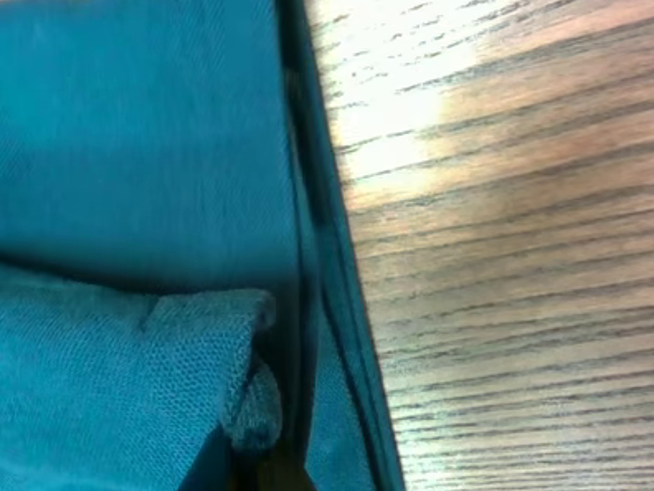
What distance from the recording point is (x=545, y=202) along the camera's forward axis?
5.56 inches

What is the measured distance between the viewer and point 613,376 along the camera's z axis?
0.149m

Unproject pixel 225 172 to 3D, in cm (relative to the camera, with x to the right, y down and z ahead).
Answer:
(-2.9, -2.1, 15.0)

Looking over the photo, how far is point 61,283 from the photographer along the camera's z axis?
0.169 meters

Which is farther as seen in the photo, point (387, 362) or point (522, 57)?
point (387, 362)

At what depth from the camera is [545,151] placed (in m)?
0.138

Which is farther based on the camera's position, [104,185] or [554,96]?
[104,185]

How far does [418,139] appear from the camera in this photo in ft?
0.470

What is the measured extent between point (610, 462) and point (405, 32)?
12.6cm

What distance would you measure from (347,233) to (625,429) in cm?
8.9

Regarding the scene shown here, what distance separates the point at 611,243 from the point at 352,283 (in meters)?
0.064

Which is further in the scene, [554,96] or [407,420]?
[407,420]

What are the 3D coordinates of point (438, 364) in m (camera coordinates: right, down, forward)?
(0.031, 0.034, 0.159)

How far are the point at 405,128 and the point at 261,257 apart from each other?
0.052 meters

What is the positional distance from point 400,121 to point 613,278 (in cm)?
6.5

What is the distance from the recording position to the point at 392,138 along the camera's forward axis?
5.68 inches

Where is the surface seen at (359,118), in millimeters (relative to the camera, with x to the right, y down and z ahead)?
(8, -33, 145)

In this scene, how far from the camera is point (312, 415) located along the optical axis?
0.531ft

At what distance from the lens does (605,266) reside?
0.467ft

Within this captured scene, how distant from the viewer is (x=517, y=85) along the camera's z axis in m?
0.135

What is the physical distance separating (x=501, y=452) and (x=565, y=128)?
0.299ft
